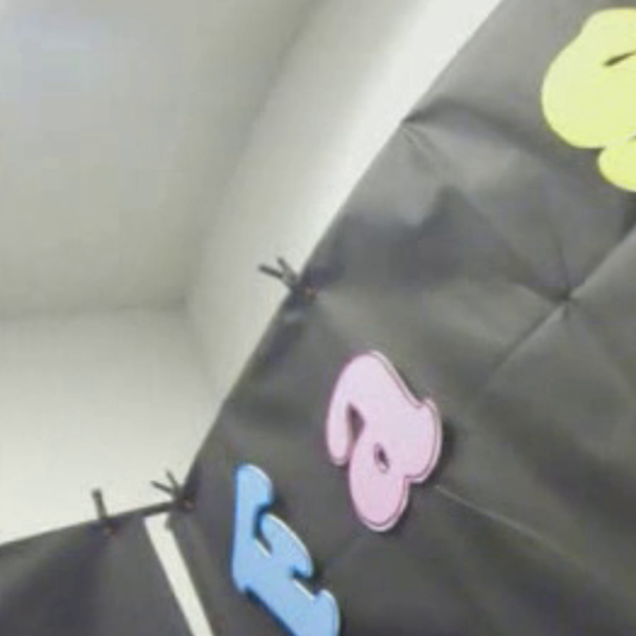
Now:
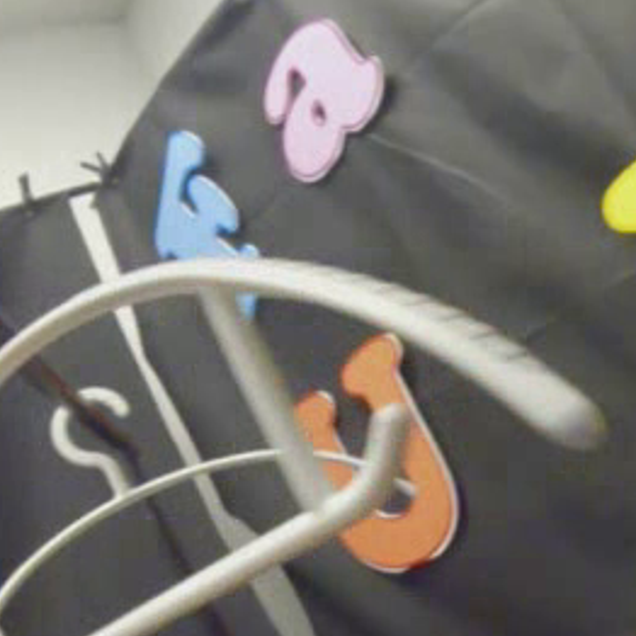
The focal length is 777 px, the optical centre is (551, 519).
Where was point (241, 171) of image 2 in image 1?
[311, 511]
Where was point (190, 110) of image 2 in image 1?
[254, 440]
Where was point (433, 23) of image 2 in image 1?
[482, 360]
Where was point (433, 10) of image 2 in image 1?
[480, 346]
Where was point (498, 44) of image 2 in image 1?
[549, 388]
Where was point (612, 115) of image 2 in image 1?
out of view
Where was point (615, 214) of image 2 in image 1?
out of view
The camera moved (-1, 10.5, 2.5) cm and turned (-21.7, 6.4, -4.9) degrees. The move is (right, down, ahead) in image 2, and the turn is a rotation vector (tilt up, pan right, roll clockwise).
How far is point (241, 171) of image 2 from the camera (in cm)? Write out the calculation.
In image 1: (311, 511)
Lens distortion: too large to triangulate
Depth by eye ≈ 91.9 cm
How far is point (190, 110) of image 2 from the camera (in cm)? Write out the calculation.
In image 1: (254, 440)
Lens distortion: too large to triangulate
Depth by eye ≈ 94.5 cm
